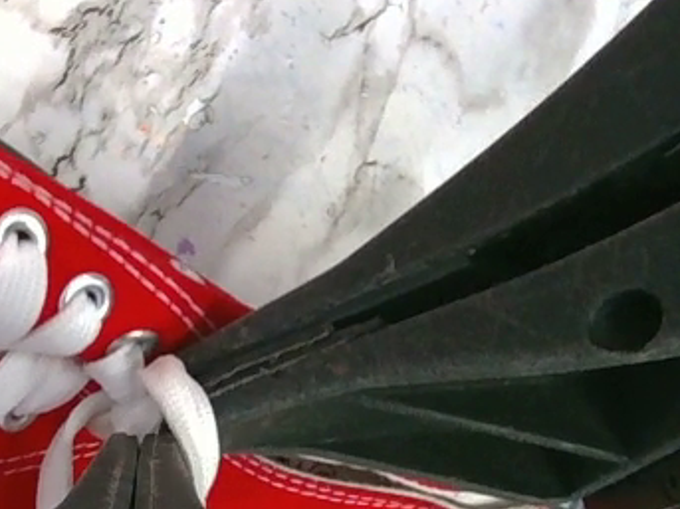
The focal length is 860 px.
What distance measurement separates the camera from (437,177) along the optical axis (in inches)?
11.41

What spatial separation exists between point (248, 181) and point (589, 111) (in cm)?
11.7

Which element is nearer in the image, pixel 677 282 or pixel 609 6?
pixel 677 282

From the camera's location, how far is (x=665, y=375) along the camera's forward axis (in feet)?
0.471

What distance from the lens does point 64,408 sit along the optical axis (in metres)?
0.152

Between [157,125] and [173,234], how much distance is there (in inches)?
1.05

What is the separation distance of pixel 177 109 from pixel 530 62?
15.7 centimetres

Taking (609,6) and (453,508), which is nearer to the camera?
(453,508)

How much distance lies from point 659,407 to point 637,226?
0.134ft

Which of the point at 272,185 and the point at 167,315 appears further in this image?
the point at 272,185

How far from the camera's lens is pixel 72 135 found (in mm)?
185

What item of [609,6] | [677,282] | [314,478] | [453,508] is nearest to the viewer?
[677,282]

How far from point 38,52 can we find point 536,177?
0.351 ft

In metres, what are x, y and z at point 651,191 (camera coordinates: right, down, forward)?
(0.040, -0.008, 0.124)

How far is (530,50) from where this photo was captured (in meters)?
0.320

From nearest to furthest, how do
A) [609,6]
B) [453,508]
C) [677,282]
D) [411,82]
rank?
[677,282]
[453,508]
[411,82]
[609,6]

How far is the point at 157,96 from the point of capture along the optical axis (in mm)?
201

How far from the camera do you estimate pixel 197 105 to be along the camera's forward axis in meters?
0.211

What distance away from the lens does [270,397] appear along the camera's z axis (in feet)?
0.459

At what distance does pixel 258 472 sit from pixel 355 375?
62 mm

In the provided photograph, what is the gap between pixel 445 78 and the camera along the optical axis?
28.5cm

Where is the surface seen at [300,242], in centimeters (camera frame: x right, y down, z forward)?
(-1.2, -0.3, 24.6)

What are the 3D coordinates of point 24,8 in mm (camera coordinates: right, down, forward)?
(-65, -51, 173)
